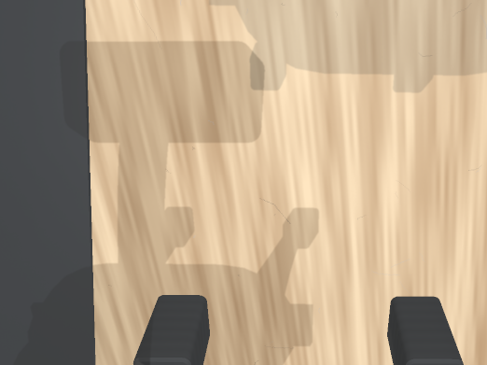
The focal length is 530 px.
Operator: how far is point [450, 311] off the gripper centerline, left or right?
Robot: About 7 cm right, I think.
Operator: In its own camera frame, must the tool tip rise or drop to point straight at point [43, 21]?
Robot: Up, toward point [43, 21].
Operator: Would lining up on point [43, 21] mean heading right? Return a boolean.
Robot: false
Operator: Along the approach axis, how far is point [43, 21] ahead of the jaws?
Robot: Around 11 cm to go.
